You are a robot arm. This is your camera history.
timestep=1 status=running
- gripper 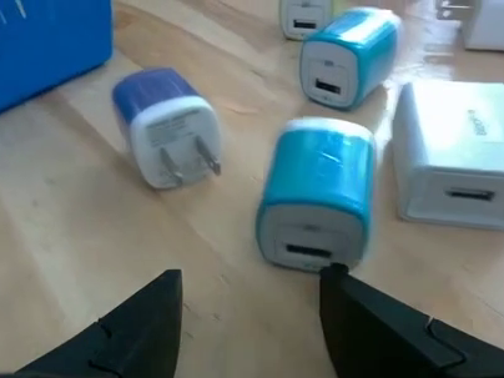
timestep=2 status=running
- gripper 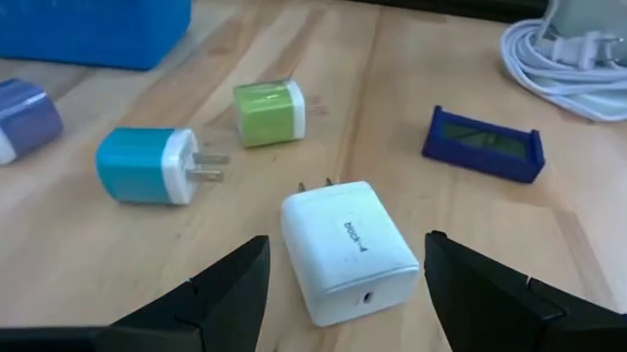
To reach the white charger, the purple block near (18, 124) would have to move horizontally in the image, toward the right.
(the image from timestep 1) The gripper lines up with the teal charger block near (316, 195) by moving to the right.
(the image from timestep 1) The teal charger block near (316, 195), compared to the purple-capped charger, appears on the right side in the image.
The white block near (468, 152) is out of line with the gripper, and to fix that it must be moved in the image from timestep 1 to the left.
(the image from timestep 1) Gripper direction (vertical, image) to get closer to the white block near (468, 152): up.
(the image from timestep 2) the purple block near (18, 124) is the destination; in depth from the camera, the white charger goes farther
